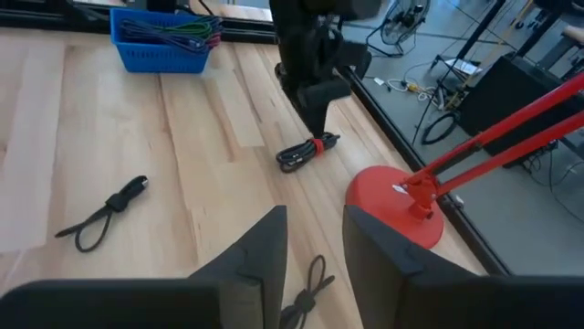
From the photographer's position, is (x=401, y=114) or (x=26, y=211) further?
(x=401, y=114)

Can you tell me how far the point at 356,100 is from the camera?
630 millimetres

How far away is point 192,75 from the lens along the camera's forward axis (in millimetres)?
534

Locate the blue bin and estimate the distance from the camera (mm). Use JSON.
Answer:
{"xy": [164, 37], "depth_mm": 476}

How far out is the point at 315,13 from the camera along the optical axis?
1.045 ft

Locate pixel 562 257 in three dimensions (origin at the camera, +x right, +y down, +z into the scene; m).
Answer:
(1.697, 0.560, 1.822)

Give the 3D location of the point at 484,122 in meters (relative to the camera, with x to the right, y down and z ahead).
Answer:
(1.499, -0.347, 2.262)

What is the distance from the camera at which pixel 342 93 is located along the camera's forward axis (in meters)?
0.349

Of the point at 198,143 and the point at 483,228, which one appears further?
the point at 483,228

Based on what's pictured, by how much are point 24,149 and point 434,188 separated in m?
0.510

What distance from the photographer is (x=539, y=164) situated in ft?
8.067

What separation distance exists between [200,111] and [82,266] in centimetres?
27.4

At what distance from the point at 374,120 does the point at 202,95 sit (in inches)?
13.32

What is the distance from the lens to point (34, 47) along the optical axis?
46.9 centimetres

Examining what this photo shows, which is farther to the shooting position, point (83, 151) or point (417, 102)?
point (417, 102)

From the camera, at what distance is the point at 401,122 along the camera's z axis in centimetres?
226.4

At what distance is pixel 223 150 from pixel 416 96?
256.6 cm

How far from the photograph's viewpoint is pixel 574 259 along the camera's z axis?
184.3cm
